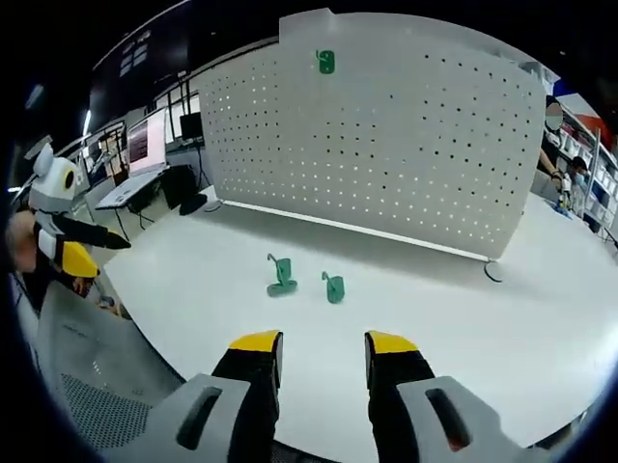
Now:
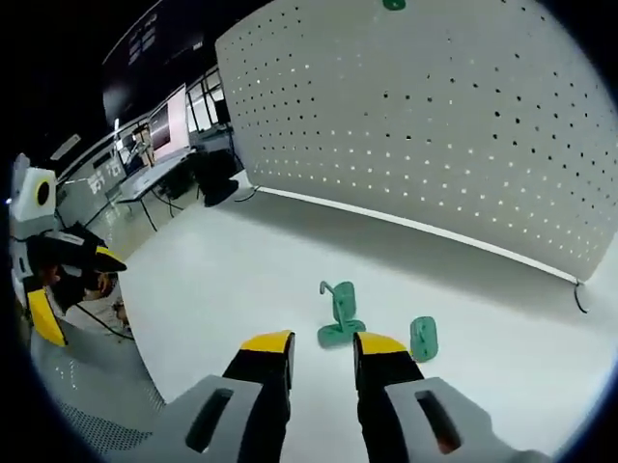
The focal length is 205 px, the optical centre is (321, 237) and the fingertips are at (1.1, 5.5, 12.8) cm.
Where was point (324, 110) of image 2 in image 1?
[285, 142]
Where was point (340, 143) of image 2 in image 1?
[293, 168]
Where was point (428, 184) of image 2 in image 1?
[370, 200]
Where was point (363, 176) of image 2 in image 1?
[316, 193]
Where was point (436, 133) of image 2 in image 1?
[376, 163]
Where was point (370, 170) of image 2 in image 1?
[322, 189]
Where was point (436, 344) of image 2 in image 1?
[343, 290]
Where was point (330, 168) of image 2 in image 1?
[287, 187]
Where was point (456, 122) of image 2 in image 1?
[392, 156]
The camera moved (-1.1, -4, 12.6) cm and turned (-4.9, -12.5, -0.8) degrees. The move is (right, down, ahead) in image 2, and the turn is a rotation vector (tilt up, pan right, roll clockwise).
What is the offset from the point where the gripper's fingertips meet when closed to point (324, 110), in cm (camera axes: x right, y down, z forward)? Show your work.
Match in image 1: (285, 142)
Lens distortion: too large to triangulate
Depth ≈ 23.8 cm
Right of the camera ≈ 0.5 cm
Down from the camera ≈ -17.2 cm
From the fingertips = (right, down, depth) − fingertips = (0.5, -17.2, 23.8) − (1.1, 5.5, 12.8) = (-0.6, -22.7, 11.0) cm
Between the fingers? no
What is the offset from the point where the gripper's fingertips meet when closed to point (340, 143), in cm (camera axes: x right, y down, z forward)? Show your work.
Match in image 1: (293, 168)
Lens distortion: small
Without the rotation = (293, 168) rotated by (4.9, 12.5, 0.8) degrees = (339, 148)
Shift in y = 148 − 143 = 5 px, too small to triangulate
Depth ≈ 26.1 cm
Right of the camera ≈ 2.6 cm
Down from the camera ≈ -13.0 cm
From the fingertips = (right, down, depth) − fingertips = (2.6, -13.0, 26.1) − (1.1, 5.5, 12.8) = (1.5, -18.5, 13.3) cm
Between the fingers? no
